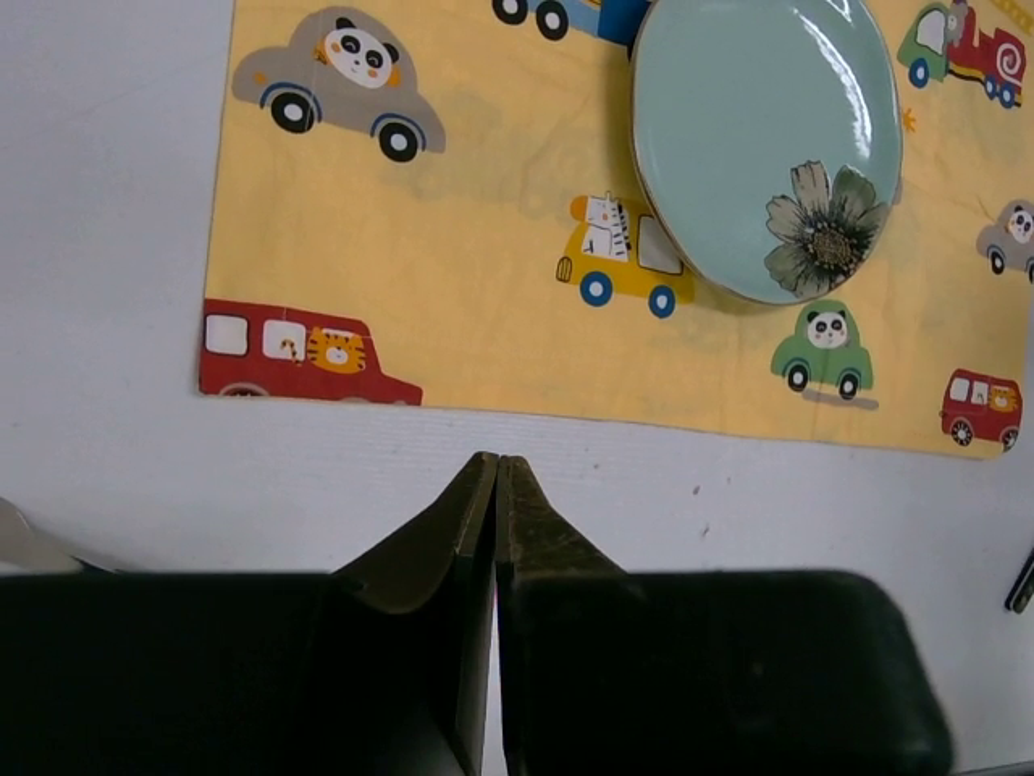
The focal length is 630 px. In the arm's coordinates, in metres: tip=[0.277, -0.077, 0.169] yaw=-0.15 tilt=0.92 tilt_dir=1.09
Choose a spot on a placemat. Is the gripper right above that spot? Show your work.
Placemat: at (437, 235)
Where the gripper would land: (379, 422)
Error right in the picture ≈ 0.027 m
Error up in the picture ≈ 0.088 m
Picture right, in the arm's axes = (cos(yaw), sin(yaw)) = (cos(-0.15), sin(-0.15)) = (0.989, -0.149)
Picture up, in the arm's axes = (-sin(yaw), cos(yaw)) = (0.149, 0.989)
Move = error right × picture right + error up × picture up = 0.027 × (0.989, -0.149) + 0.088 × (0.149, 0.989) = (0.040, 0.083) m
Goal = tip + move = (0.277, -0.077) + (0.040, 0.083) = (0.317, 0.006) m
Distance to move = √(0.040² + 0.083²) = 0.092 m
Lined up (within 0.02 m)? 0.092 ≥ 0.02, so no
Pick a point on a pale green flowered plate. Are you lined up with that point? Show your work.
Pale green flowered plate: at (766, 113)
Where the gripper would land: (379, 422)
Error right in the picture ≈ 0.222 m
Error up in the picture ≈ 0.171 m
Picture right, in the arm's axes = (cos(yaw), sin(yaw)) = (cos(-0.15), sin(-0.15)) = (0.989, -0.149)
Picture up, in the arm's axes = (-sin(yaw), cos(yaw)) = (0.149, 0.989)
Move = error right × picture right + error up × picture up = 0.222 × (0.989, -0.149) + 0.171 × (0.149, 0.989) = (0.245, 0.136) m
Goal = tip + move = (0.277, -0.077) + (0.245, 0.136) = (0.522, 0.059) m
Distance to move = √(0.245² + 0.136²) = 0.280 m
Lined up (within 0.02 m)? 0.280 ≥ 0.02, so no
